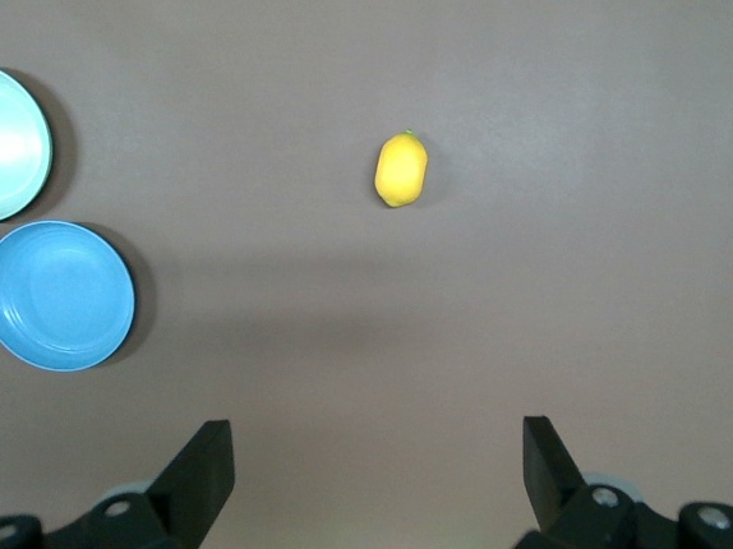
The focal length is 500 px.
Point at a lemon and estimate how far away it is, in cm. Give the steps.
Position in the image: (404, 158)
Opposite edges: (394, 205), (409, 130)
Apparent size = sqrt((409 - 394)^2 + (205 - 130)^2) = 76 px
Physical size ≈ 9.0 cm
Depth = focal length * physical size / apparent size = 500 * 9.0 / 76 = 59.2 cm
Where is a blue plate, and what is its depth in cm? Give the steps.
Position in the image: (67, 286)
Opposite edges: (67, 222), (67, 370)
Apparent size = 370 - 222 = 148 px
Physical size ≈ 19.8 cm
Depth = focal length * physical size / apparent size = 500 * 19.8 / 148 = 66.9 cm
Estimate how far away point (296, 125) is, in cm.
62.1
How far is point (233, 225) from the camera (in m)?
0.640
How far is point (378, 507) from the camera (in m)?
0.686
